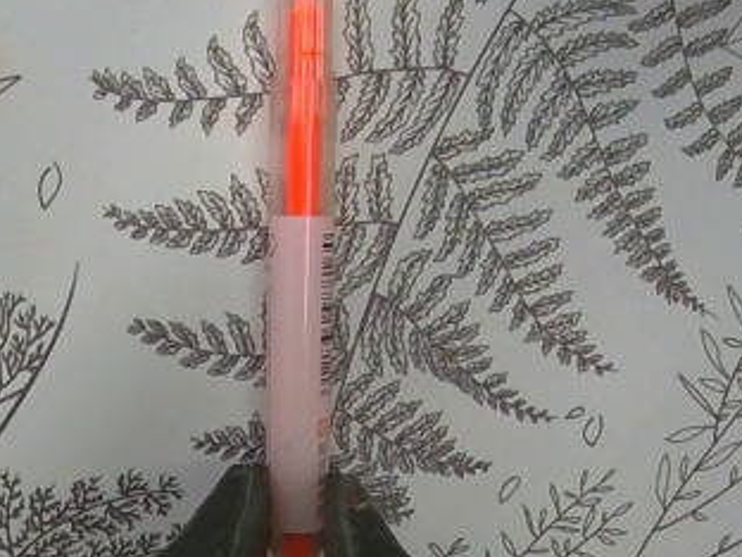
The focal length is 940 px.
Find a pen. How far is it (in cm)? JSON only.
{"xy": [303, 227], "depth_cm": 13.9}
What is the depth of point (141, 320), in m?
0.147
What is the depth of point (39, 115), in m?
0.140
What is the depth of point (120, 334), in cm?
14.7
